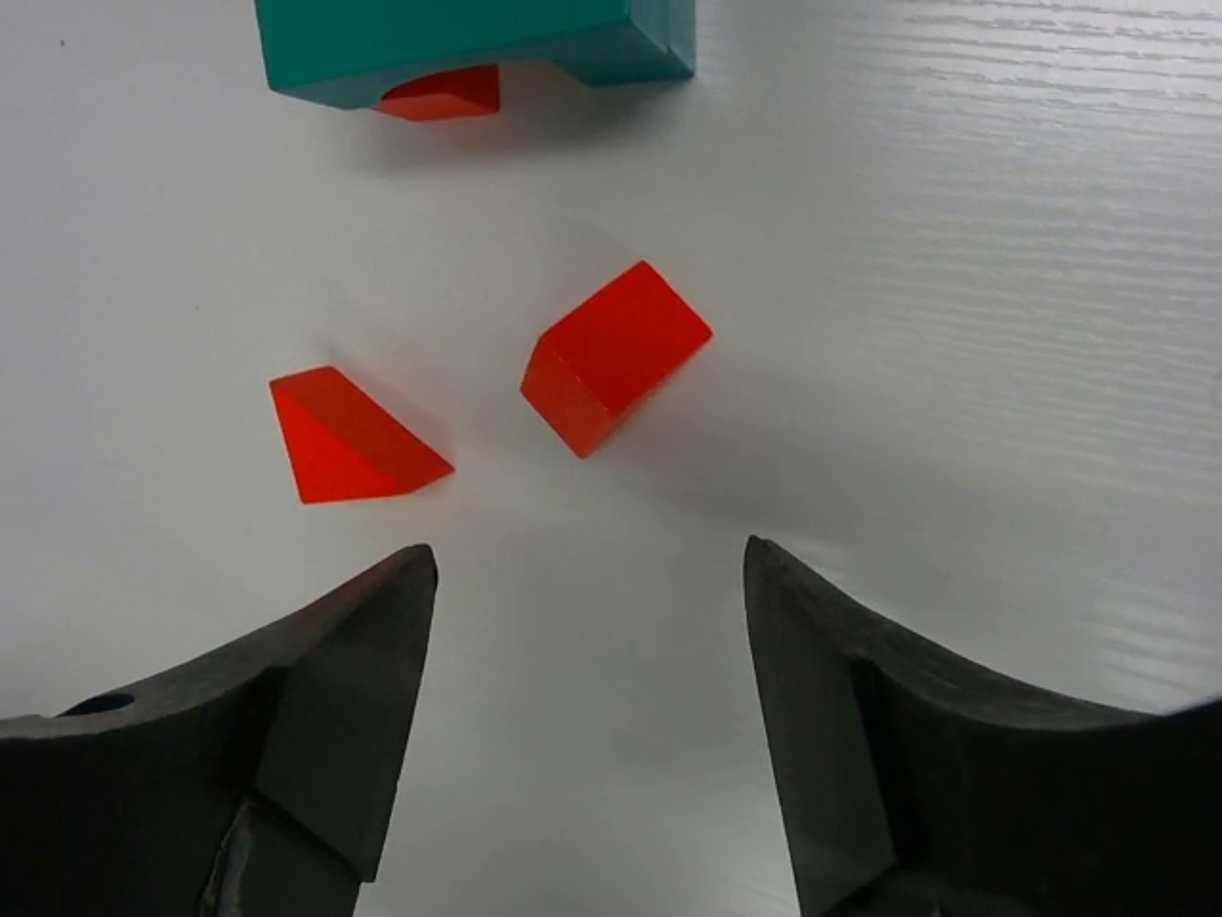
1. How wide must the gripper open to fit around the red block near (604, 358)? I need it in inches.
around 1.0 inches
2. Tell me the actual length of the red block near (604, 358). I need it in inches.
around 1.8 inches
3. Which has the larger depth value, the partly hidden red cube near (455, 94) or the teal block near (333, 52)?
the partly hidden red cube
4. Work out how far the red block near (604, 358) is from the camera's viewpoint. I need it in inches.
around 6.6 inches
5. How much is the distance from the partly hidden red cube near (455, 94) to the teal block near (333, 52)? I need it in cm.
around 2.8 centimeters
